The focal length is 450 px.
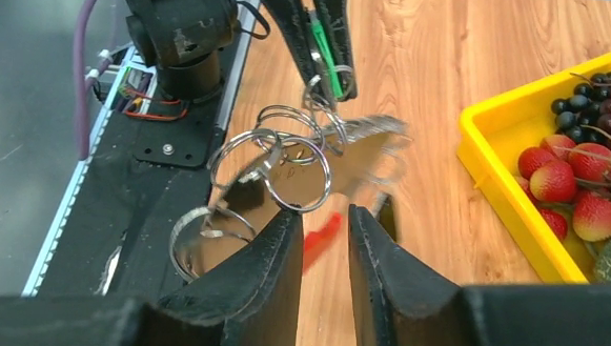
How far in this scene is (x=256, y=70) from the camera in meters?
0.511

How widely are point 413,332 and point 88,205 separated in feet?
1.401

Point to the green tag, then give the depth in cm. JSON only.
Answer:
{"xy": [327, 58], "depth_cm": 13.5}

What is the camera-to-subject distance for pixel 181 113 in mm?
468

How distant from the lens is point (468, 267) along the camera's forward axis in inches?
16.42

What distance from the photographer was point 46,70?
0.493 metres

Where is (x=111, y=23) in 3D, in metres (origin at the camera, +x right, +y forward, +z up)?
(-0.223, 0.530, 0.173)

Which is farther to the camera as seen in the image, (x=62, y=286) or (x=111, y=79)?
(x=111, y=79)

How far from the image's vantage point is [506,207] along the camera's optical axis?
412mm

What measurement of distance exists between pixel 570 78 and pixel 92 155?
490mm

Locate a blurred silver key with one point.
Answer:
(380,124)

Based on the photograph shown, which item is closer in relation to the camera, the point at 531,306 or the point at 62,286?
the point at 531,306

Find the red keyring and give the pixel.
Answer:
[320,236]

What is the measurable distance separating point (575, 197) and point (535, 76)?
19.1cm

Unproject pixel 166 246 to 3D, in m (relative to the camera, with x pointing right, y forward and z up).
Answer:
(-0.123, 0.412, -0.066)

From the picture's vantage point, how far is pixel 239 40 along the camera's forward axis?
0.527 metres

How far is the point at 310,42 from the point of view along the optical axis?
0.140 m

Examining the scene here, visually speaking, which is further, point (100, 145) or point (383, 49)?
point (383, 49)

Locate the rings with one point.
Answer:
(272, 160)

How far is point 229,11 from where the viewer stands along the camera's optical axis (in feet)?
1.265
